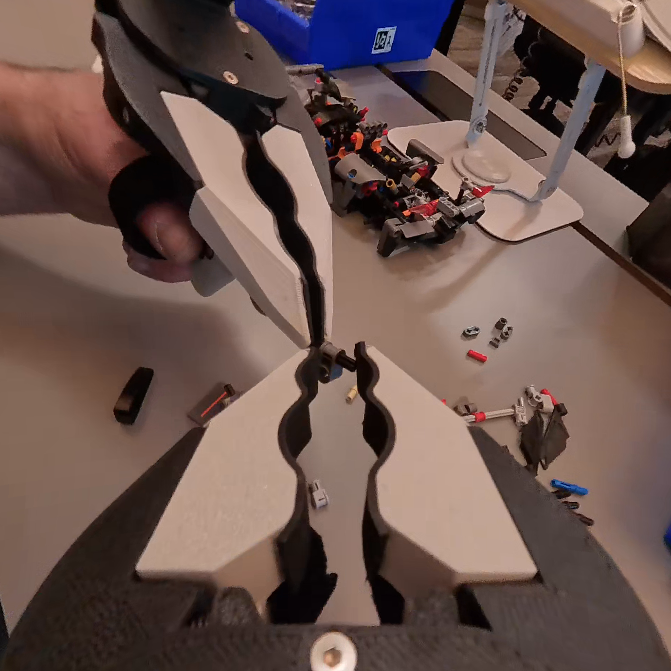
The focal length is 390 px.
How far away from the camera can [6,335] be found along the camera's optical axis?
25.3cm

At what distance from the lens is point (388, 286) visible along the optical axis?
353mm

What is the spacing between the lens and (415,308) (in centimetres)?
34.2

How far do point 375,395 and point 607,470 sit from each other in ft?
0.865

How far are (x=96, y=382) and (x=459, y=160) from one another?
466 millimetres

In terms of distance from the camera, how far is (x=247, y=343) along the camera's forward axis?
0.285 metres

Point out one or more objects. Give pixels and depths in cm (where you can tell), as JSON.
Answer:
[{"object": "flat grey tile", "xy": [212, 405]}, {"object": "partly built black Lego car", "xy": [402, 183], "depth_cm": 41.1}, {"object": "connector", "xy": [331, 359], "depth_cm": 14.5}]

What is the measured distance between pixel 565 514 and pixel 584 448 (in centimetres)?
25.9

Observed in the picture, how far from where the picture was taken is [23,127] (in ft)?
0.664

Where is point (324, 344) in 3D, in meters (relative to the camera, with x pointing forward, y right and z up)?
(0.149, -0.004, -0.005)

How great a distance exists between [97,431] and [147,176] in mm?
148

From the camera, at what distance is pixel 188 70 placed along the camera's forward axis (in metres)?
0.163

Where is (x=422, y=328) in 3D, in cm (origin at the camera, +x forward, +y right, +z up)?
(32.8, 7.3, 0.3)

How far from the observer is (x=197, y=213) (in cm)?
14.7

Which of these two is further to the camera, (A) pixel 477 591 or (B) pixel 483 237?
(B) pixel 483 237

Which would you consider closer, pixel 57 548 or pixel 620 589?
pixel 620 589

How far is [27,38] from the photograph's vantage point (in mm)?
499
